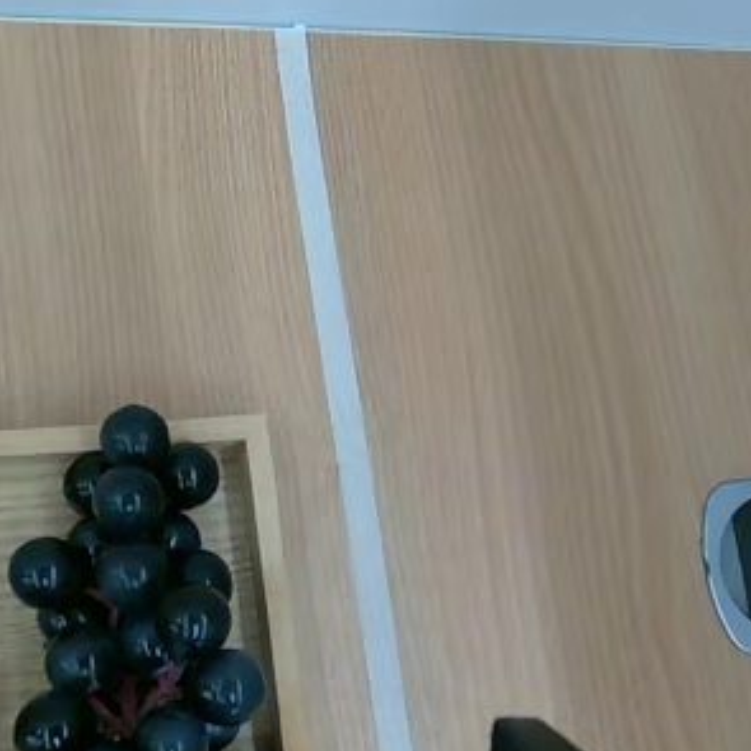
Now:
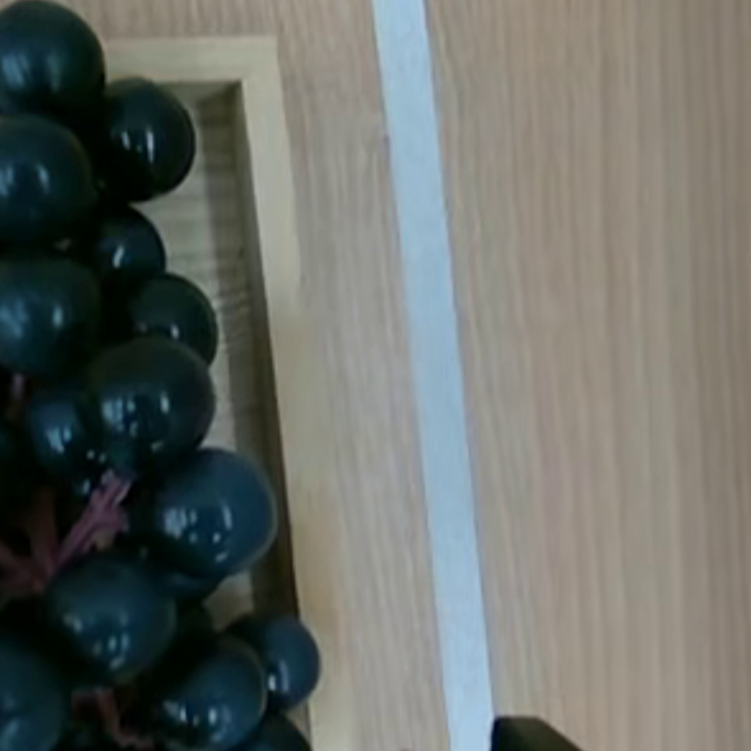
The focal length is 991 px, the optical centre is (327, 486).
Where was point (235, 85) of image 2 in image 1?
[242, 441]
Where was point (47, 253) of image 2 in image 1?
[136, 540]
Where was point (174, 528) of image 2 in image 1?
[208, 694]
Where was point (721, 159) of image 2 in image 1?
[558, 469]
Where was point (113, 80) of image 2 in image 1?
[173, 443]
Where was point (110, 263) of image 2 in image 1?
[169, 545]
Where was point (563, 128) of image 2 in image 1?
[450, 455]
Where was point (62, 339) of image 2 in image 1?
[145, 587]
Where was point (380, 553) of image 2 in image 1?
[342, 734]
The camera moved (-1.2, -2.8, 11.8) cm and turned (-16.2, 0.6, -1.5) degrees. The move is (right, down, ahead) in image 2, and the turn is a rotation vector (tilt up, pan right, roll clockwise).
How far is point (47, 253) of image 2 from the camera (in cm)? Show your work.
Match in image 1: (136, 540)
Lens distortion: small
Without the rotation = (136, 540) rotated by (16.2, -0.6, 1.5) degrees = (122, 250)
Disparity in x = 122 - 47 = 75 px
Pixels from centre = 122 - 327 = -205 px
Depth = (focal length * move right - pixels from centre * move ahead) / disparity = (991 * (-1.2) - (-205) * 11.8) / 75 = (-1189.2 - (-2419)) / 75 = 1229.8 / 75 = 16.4 cm
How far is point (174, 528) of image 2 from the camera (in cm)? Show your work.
Match in image 1: (208, 694)
Lens distortion: small
Without the rotation = (208, 694) rotated by (16.2, -0.6, 1.5) degrees = (198, 408)
Disparity in y = 408 - 528 = -120 px
Pixels from centre = 408 - 486 = -78 px
Depth = (focal length * move down - pixels from centre * move ahead) / disparity = (991 * (-2.8) - (-78) * 11.8) / (-120) = (-2774.8 - (-920.4)) / (-120) = -1854.4 / (-120) = 15.5 cm
